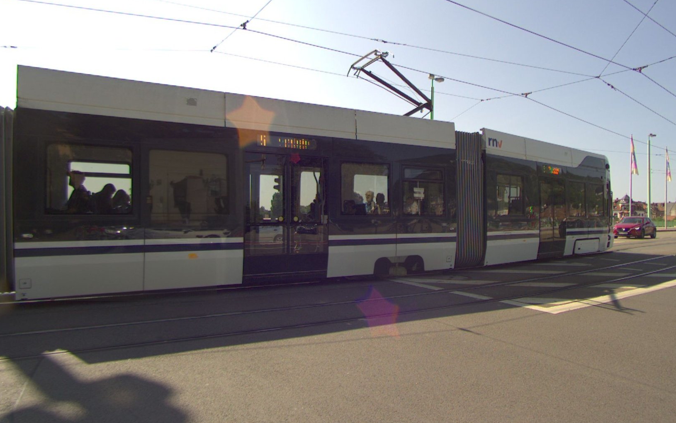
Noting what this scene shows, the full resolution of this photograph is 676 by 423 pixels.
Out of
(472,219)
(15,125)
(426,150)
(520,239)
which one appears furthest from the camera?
(520,239)

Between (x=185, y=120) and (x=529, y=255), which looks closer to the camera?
(x=185, y=120)

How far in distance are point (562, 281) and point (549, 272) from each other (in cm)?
146

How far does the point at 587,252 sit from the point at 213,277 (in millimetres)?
12625

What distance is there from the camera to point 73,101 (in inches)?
247

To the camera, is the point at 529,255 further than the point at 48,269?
Yes

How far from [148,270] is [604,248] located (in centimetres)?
1582

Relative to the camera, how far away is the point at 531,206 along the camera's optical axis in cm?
1215

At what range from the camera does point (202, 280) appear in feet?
23.4

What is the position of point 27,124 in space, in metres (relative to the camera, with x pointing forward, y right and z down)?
(6.13, -4.72, -1.27)

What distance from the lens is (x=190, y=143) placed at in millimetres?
7069

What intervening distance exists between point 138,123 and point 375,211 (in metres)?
4.91

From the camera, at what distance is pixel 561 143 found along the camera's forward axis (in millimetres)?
13433

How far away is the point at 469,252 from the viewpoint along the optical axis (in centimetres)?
1041

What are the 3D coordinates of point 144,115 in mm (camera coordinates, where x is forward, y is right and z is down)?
(6756, -3224, -1544)

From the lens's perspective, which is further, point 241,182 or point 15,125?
point 241,182

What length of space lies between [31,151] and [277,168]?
4.66 m

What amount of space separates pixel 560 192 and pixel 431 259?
21.6ft

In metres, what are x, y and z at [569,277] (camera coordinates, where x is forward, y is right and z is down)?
(9.09, 5.10, 1.40)

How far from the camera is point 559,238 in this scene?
1312 centimetres

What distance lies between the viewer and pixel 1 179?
598 cm

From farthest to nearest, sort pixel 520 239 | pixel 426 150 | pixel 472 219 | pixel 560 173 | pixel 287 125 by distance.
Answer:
pixel 560 173 → pixel 520 239 → pixel 472 219 → pixel 426 150 → pixel 287 125

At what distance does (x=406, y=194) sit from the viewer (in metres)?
9.26
